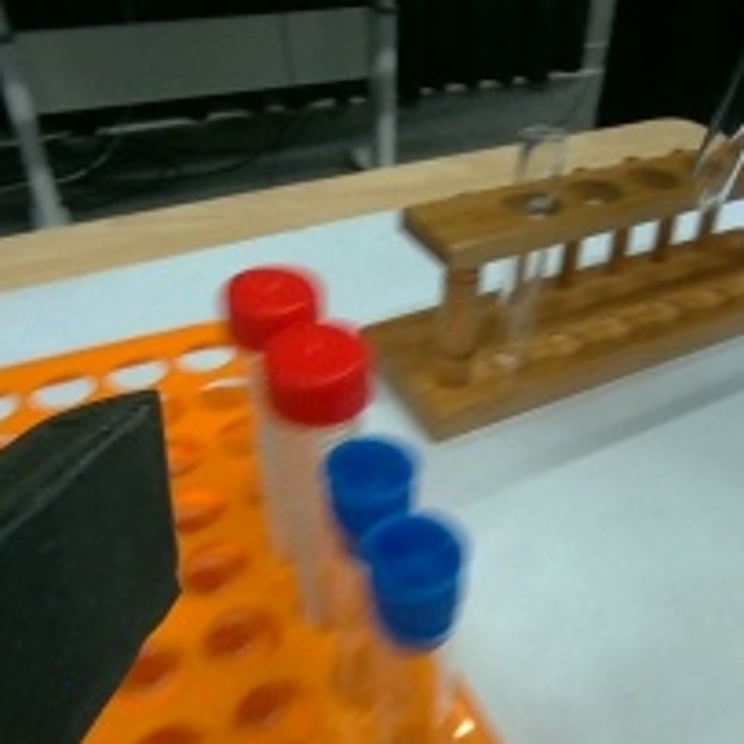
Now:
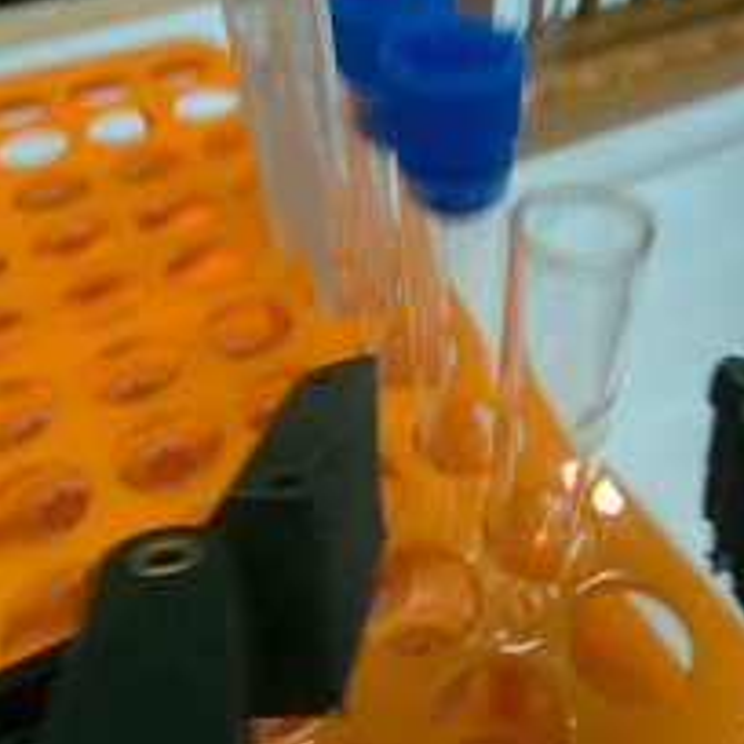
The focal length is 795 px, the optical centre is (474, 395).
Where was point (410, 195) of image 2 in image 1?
[374, 626]
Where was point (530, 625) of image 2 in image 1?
out of view
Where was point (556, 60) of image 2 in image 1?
[534, 325]
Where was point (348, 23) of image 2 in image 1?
[337, 495]
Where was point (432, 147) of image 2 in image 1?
[389, 613]
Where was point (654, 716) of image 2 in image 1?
out of view
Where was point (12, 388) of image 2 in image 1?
hidden
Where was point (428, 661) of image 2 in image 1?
out of view
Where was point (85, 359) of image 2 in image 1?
hidden
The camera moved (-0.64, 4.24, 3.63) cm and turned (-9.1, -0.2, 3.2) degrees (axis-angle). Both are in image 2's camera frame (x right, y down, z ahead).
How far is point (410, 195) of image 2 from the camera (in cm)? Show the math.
Same point in image 1: (374, 626)
Lens distortion: small
Corrected for the turn = (374, 626) rotated by (9.1, 0.2, -3.2) degrees = (389, 499)
Parallax in y = 499 - 195 = 304 px
Pixels from centre = 499 - 395 = 104 px
Depth = (focal length * move down - pixels from centre * move ahead) / parallax = (795 * 4.24 - 104 * 3.63) / 304 = (3370.8 - 377.52) / 304 = 2993.28 / 304 = 9.8 cm
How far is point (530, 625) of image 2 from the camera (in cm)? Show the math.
Same point in image 1: out of view, so can't triangulate
Depth: about 11.5 cm
